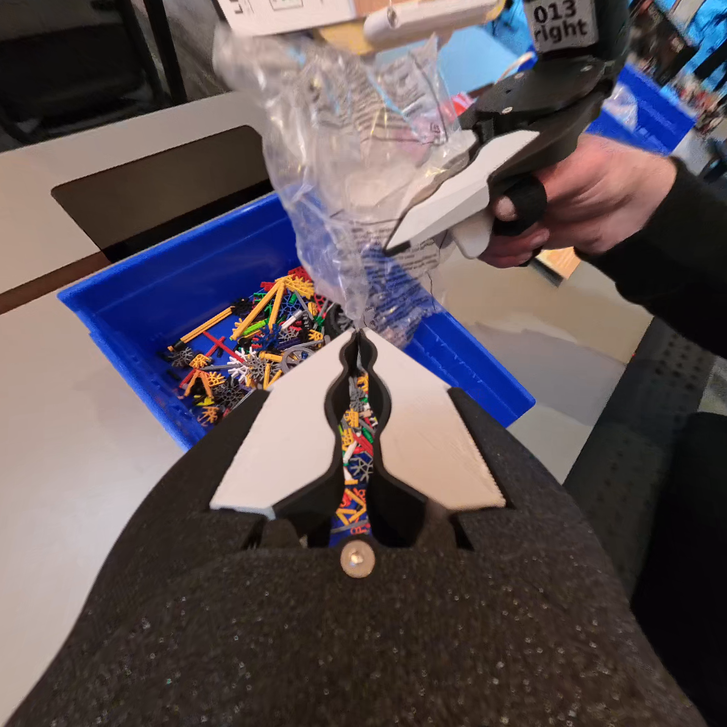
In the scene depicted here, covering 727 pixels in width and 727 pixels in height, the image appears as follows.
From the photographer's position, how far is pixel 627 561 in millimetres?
305

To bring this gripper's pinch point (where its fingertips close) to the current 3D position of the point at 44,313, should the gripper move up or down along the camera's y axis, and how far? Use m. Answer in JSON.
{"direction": "up", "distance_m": 0.031}

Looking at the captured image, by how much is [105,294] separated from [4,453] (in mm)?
158

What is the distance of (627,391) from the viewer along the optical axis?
39.9cm

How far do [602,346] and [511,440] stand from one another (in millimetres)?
471

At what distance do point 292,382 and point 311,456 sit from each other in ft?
0.10

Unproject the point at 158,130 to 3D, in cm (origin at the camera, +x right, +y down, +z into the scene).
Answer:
(-25.9, -29.5, 38.5)

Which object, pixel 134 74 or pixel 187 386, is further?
pixel 134 74

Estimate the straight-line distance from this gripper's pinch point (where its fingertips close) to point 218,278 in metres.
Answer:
0.20

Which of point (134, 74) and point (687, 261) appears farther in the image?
point (134, 74)

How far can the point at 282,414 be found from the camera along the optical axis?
8.6 centimetres

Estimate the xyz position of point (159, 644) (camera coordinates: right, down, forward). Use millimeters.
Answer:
(-28, 39, 42)

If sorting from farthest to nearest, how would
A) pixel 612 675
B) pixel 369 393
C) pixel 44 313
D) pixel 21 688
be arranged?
pixel 44 313 → pixel 21 688 → pixel 369 393 → pixel 612 675

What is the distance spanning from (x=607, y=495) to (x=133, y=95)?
1.65 meters

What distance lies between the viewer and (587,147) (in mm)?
191

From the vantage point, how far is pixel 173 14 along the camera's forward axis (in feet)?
6.33

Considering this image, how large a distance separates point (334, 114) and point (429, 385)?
0.13 meters

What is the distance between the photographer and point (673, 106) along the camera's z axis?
1.836 ft

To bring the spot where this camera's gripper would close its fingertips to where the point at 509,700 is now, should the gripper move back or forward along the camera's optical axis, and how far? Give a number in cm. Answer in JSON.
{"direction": "back", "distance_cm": 11.4}

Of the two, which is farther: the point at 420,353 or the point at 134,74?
the point at 134,74

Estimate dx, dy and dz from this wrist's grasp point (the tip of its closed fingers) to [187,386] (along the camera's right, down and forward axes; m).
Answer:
(-0.161, 0.036, 0.127)

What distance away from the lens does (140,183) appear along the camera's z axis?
0.35 meters

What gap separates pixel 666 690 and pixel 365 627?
0.04 m

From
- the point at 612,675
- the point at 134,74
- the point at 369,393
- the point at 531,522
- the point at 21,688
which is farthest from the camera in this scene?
the point at 134,74

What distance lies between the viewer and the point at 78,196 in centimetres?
32.8

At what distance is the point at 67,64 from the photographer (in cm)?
87.3

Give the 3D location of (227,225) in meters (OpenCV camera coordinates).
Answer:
(-0.110, -0.111, 0.246)
